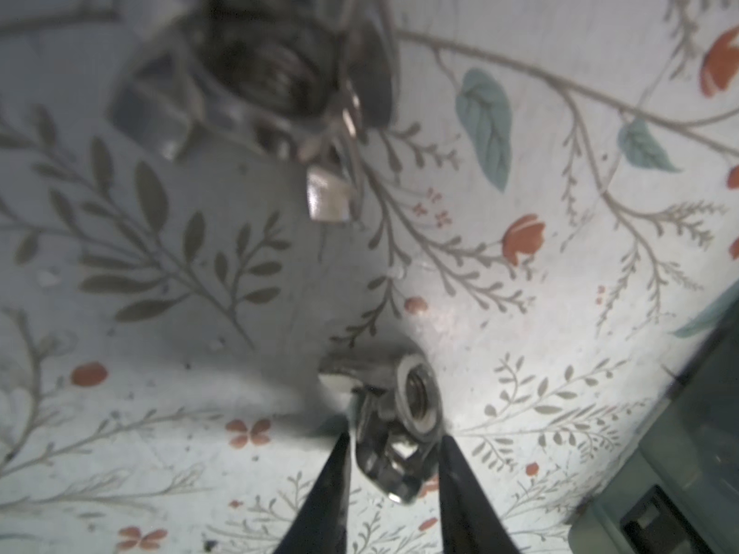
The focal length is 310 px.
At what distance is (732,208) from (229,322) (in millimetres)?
136

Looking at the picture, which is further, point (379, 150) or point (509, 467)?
point (509, 467)

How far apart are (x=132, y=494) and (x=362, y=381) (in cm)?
7.5

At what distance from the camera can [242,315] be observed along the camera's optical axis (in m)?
0.07

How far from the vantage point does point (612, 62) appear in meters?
0.06

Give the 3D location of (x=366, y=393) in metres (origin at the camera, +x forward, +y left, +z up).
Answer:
(0.083, 0.000, -0.029)

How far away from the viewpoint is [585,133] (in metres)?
0.06

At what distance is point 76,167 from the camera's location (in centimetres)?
5.6

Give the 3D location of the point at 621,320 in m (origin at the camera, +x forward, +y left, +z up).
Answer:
(0.092, -0.080, -0.013)

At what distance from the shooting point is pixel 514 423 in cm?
10.8

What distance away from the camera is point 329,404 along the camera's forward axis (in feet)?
0.29

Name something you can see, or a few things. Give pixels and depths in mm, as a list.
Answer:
- silver nut (401, 421): 77 mm
- desk (574, 287): 84 mm

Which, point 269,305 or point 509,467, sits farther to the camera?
point 509,467

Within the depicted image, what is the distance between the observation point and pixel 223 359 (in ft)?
0.26

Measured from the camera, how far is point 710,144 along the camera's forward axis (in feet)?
0.23

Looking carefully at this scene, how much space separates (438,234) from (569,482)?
13.8 centimetres

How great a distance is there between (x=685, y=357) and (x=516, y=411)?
6.8 cm

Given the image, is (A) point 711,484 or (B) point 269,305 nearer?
(B) point 269,305
